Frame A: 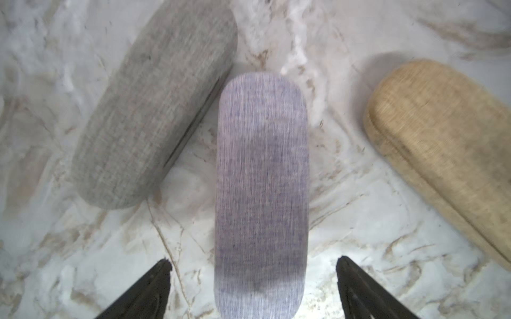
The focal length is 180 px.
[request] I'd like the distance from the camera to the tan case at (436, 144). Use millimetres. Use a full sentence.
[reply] The depth of the tan case at (436, 144) is 106 millimeters.
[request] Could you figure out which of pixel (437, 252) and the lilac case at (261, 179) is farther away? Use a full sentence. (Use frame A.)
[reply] Of pixel (437, 252) and the lilac case at (261, 179), the one farther from the camera is pixel (437, 252).
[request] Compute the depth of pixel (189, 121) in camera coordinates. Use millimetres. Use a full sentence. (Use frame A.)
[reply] By my estimate, pixel (189, 121) is 125 millimeters from the camera.
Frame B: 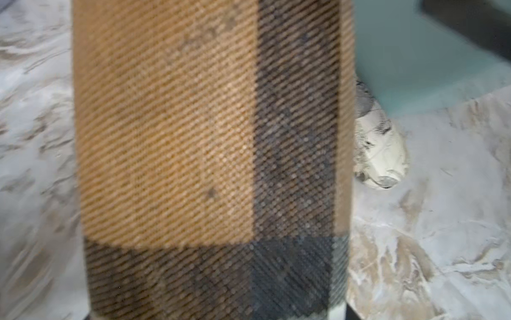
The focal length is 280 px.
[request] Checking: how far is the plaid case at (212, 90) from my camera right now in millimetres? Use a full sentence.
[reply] Looking through the camera, the plaid case at (212, 90) is about 53 millimeters away.
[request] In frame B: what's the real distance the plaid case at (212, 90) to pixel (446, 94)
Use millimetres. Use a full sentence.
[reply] From the plaid case at (212, 90) to pixel (446, 94) it is 294 millimeters.
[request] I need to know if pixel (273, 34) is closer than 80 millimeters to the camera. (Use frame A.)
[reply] Nope
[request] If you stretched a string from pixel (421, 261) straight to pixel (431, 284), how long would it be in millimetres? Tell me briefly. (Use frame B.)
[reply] Straight-line distance, pixel (421, 261) to pixel (431, 284): 20 millimeters.
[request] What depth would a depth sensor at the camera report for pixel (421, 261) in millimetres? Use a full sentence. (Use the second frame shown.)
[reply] Pixel (421, 261) has a depth from the camera of 304 millimeters.
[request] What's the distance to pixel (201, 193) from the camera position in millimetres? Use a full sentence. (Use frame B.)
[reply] In camera coordinates, pixel (201, 193) has a depth of 56 millimeters.
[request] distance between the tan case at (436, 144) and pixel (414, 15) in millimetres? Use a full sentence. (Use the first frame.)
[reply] Between the tan case at (436, 144) and pixel (414, 15), the distance is 108 millimeters.
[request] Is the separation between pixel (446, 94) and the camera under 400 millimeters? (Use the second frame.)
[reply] Yep
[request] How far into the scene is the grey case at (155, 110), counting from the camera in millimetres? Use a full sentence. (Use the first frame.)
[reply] The grey case at (155, 110) appears at a camera distance of 114 millimeters.
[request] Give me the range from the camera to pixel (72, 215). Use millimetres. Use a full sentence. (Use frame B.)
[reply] Pixel (72, 215) has a depth from the camera of 192 millimeters.
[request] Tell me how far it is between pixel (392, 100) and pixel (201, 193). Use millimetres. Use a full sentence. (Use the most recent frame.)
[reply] Pixel (392, 100) and pixel (201, 193) sit about 281 millimeters from each other.
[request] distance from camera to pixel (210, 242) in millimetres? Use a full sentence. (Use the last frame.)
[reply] Pixel (210, 242) appears at a camera distance of 58 millimeters.
